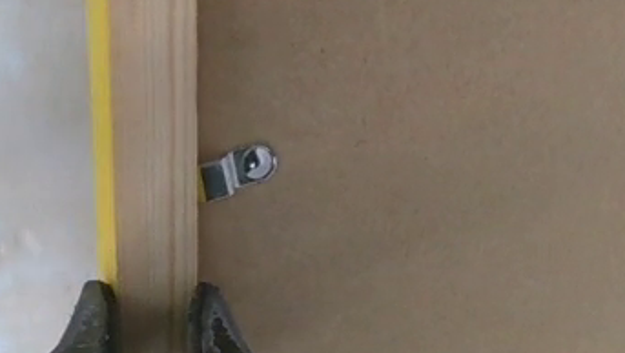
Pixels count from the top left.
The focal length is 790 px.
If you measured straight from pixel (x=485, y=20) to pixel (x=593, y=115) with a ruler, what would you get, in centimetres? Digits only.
3.9
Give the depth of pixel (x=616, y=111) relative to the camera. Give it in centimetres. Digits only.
20.5
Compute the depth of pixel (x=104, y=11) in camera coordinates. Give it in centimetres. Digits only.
12.7
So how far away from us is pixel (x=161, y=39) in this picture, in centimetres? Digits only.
13.2
